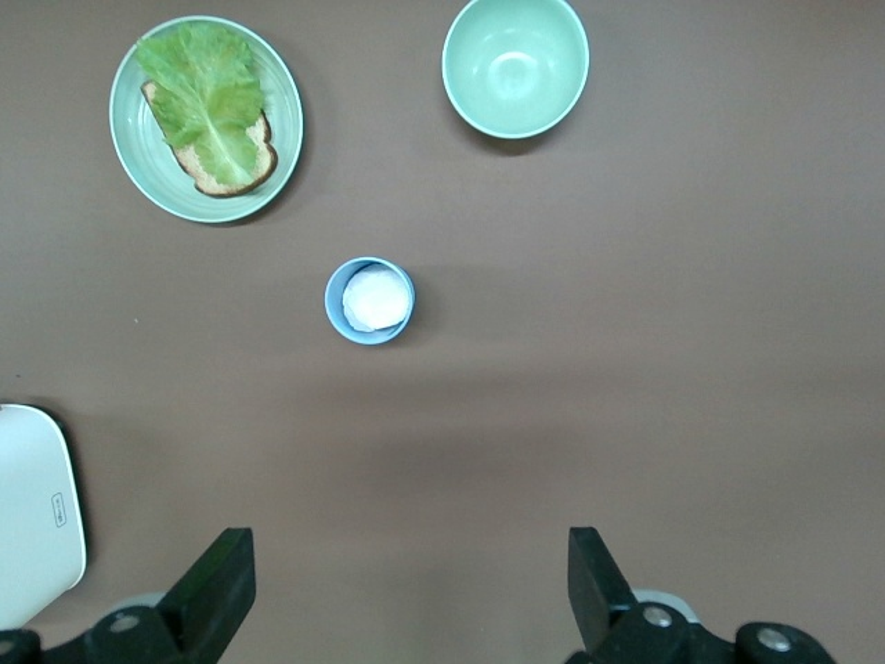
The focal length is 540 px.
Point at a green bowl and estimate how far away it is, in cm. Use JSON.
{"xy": [515, 54], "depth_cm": 52.8}
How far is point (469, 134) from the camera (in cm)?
55.2
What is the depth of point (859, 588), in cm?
60.9
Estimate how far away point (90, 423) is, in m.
0.622
